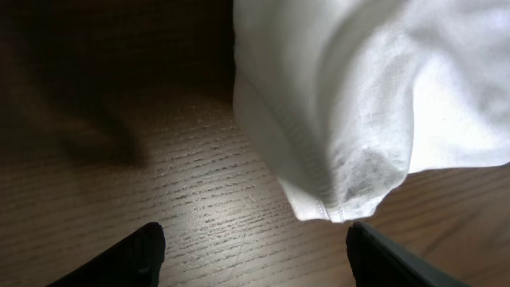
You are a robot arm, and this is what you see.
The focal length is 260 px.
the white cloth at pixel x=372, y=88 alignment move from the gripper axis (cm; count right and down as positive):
4.8, -4.6
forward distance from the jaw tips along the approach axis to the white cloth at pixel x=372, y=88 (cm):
3.4
